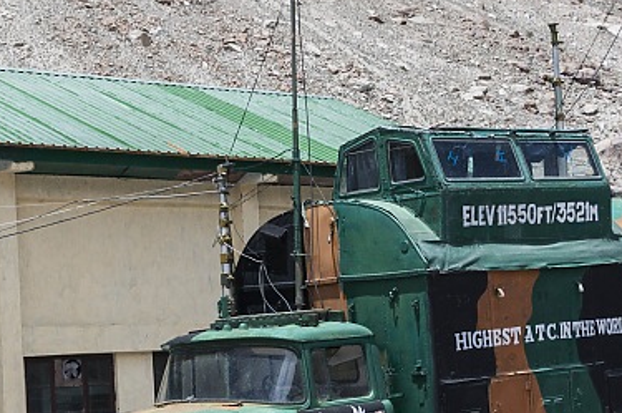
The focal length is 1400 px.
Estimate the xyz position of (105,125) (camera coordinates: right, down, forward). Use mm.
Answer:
(-3537, -1394, 24354)

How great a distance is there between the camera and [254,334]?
11720 mm

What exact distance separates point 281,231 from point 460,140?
2.33 metres

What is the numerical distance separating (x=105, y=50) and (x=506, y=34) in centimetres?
2163

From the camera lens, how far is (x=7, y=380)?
22224 millimetres

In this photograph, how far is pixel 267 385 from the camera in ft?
37.9

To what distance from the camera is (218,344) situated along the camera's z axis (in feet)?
39.4

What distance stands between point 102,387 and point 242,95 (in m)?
8.34

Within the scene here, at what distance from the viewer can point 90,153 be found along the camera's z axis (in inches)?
899

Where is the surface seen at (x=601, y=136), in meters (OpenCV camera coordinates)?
(11.36, -2.73, 54.34)

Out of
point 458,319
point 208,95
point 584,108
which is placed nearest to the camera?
point 458,319

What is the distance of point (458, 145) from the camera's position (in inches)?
513

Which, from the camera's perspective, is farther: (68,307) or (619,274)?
(68,307)

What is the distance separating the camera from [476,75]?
62913 millimetres

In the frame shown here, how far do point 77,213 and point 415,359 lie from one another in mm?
12368

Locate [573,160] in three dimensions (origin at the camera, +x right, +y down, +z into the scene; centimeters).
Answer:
(260, -46, 1380)

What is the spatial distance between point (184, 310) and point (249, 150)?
312 centimetres

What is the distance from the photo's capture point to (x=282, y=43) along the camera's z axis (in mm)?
61643

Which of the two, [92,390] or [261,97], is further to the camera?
[261,97]

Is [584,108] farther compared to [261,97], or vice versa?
[584,108]

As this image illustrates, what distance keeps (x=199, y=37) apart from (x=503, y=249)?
49423 millimetres

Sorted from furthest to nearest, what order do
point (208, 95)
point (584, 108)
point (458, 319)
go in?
point (584, 108)
point (208, 95)
point (458, 319)

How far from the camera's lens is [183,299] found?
24.3 meters
